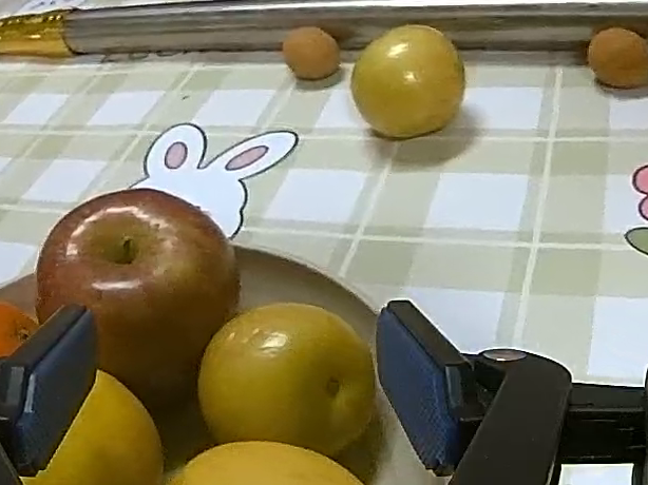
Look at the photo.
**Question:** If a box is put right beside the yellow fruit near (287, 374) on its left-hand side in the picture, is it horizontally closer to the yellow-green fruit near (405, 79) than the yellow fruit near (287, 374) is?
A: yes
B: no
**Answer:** B

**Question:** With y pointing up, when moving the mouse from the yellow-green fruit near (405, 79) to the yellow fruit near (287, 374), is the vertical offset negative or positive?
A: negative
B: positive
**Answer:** A

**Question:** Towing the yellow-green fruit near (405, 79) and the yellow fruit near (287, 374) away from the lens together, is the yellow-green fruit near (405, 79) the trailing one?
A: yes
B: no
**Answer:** B

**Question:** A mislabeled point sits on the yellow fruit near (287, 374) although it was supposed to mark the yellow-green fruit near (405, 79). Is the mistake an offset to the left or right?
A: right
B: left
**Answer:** B

